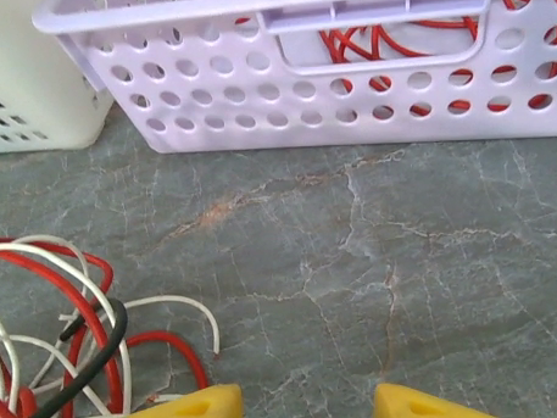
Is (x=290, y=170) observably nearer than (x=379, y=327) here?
No

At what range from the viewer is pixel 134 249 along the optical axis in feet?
0.701

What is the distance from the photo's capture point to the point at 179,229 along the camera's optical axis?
0.214m

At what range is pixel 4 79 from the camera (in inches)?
8.16

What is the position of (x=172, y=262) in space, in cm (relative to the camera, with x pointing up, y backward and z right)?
(-2.3, -20.4, -4.5)

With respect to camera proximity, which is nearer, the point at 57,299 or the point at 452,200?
the point at 452,200

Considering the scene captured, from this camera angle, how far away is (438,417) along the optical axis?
0.073m

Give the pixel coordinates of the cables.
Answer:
[35,344]

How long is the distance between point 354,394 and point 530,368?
56 millimetres

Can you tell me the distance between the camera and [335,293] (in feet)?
0.575

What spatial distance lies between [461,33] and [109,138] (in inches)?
7.66

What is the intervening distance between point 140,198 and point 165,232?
28 mm

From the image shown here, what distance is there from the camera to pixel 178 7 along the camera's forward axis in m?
0.163

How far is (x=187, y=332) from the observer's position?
0.596ft

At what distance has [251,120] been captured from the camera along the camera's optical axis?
0.211 metres

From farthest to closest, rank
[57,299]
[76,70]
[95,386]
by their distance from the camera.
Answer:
[76,70], [57,299], [95,386]

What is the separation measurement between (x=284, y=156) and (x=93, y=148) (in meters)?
0.111

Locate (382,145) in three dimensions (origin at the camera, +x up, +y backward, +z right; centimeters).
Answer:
(2.8, -21.4, 4.7)
